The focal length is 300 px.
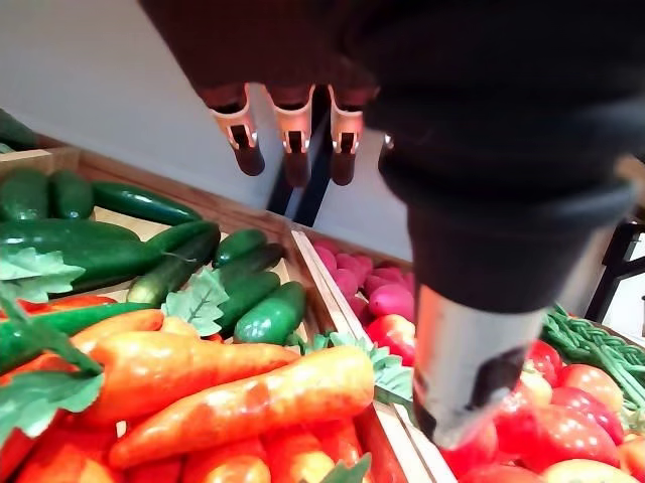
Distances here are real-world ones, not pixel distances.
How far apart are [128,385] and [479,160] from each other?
0.145 metres

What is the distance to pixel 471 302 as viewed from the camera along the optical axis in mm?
65

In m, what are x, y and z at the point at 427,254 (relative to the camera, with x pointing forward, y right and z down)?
(0.066, 0.021, 0.001)

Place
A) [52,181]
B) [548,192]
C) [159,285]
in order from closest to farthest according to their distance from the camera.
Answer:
[548,192] → [159,285] → [52,181]

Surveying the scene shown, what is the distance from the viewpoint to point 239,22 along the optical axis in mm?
63

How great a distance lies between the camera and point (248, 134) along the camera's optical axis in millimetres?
155

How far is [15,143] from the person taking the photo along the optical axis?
1.300ft

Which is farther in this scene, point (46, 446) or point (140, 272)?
point (140, 272)

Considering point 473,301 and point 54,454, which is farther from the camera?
point 54,454

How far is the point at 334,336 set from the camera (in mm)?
233

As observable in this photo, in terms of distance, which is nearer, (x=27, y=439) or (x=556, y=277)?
(x=556, y=277)

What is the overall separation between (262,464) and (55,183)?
1.333ft

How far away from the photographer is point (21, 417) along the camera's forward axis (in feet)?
0.323

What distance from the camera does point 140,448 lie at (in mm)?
120

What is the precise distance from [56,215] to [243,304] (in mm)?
237

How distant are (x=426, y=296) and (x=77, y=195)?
16.95 inches

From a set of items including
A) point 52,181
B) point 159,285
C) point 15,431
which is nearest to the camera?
point 15,431

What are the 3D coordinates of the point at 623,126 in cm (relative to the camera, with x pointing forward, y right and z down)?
(4.4, 4.2, -1.8)

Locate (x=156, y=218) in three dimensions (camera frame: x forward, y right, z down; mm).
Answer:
(427, -244, -45)

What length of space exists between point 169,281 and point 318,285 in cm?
14.2

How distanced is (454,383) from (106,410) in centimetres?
12.9

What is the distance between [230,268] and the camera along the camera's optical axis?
1.103 feet

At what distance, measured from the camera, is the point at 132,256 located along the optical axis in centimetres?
28.6
